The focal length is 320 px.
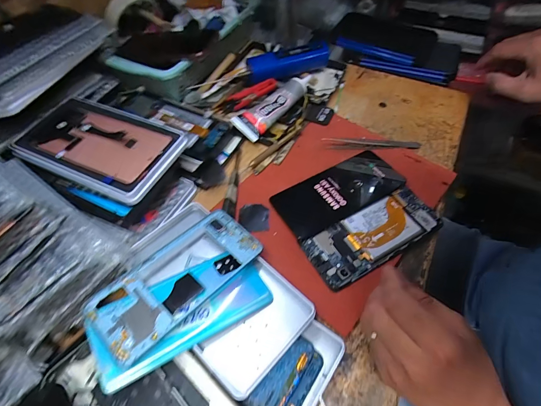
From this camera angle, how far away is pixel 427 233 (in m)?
0.35

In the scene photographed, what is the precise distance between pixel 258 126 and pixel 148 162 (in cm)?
15.9

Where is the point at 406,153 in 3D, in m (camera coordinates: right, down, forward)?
(0.178, -0.065, 0.418)

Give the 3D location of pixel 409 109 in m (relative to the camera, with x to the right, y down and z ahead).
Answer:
(0.206, -0.139, 0.470)

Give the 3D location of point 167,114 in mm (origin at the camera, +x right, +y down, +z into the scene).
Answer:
(-142, -122, 439)

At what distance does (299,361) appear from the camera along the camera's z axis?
0.28 meters

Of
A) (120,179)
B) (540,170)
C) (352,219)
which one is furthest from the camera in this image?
(540,170)

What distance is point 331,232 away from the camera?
35.5cm

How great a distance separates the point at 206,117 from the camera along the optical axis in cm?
43.7

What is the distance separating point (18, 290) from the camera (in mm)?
238

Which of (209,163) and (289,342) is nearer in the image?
(289,342)

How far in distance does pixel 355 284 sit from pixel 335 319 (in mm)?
41

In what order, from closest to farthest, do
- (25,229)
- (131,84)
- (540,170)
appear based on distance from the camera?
(25,229) → (131,84) → (540,170)

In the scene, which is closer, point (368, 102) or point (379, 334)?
point (379, 334)

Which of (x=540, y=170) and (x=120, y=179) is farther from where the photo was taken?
(x=540, y=170)

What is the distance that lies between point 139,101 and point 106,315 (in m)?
0.30

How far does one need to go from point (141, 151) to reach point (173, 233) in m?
0.10

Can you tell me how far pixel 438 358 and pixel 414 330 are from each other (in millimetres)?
23

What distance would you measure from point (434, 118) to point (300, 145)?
0.658 ft

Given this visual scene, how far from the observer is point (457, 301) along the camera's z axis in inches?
21.15

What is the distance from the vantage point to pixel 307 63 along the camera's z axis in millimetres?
490

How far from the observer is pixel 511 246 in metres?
0.50

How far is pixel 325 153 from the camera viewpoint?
43.3 centimetres
